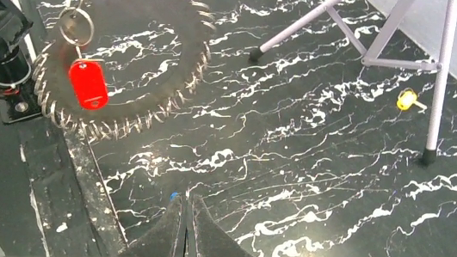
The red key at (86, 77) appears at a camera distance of 23 cm.
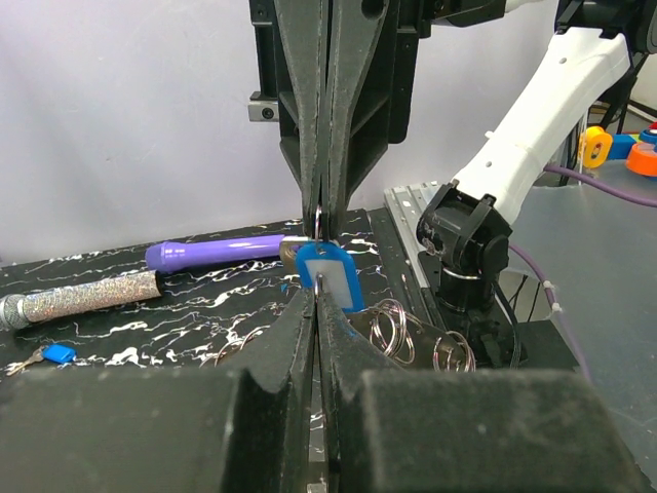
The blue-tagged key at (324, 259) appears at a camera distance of 15 cm.
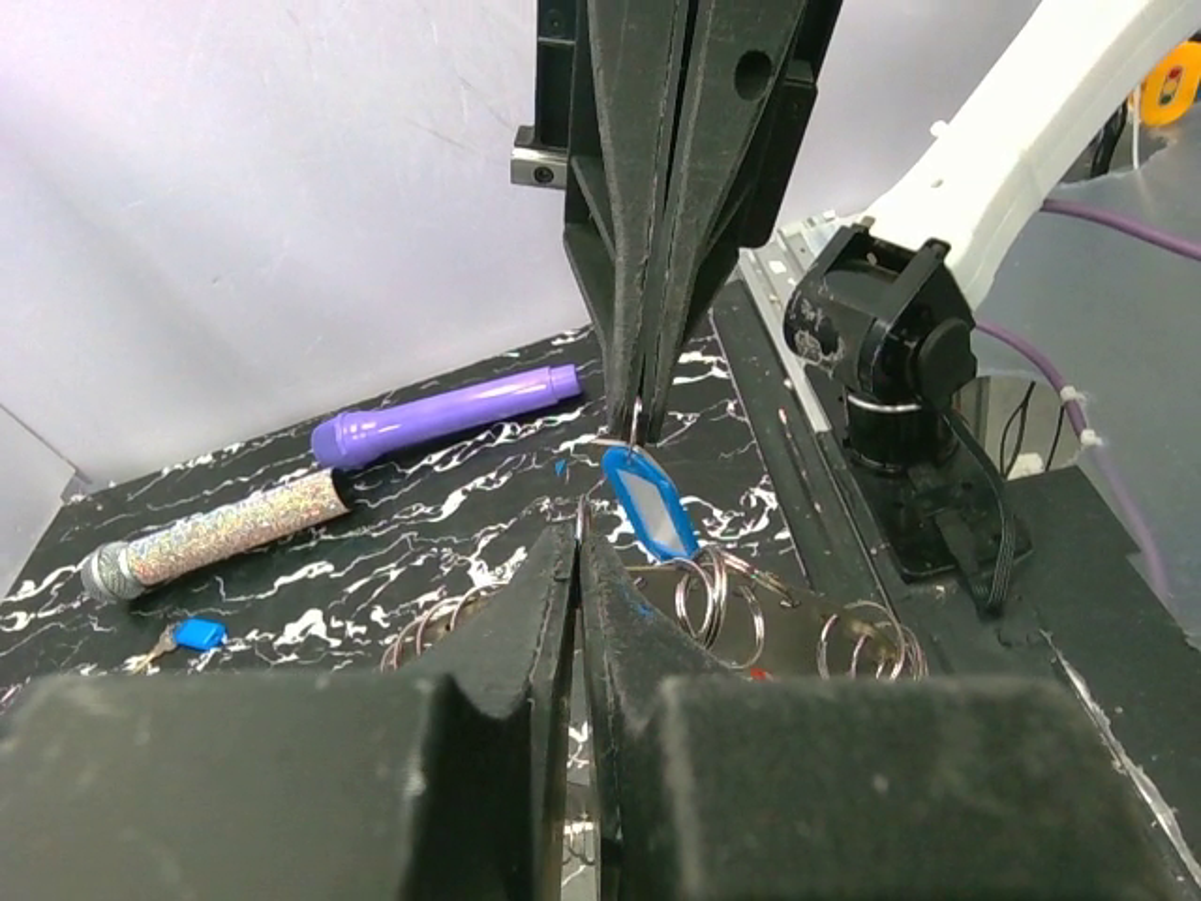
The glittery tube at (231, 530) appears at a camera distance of 59 cm.
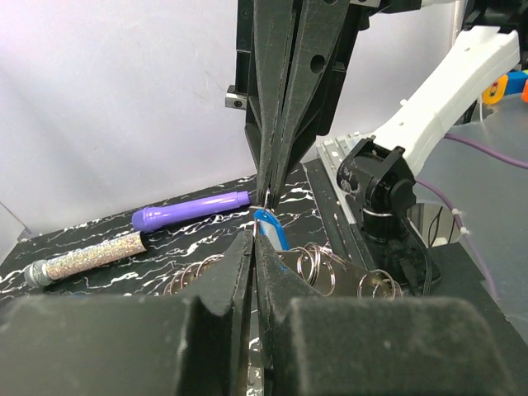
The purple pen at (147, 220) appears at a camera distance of 62 cm.
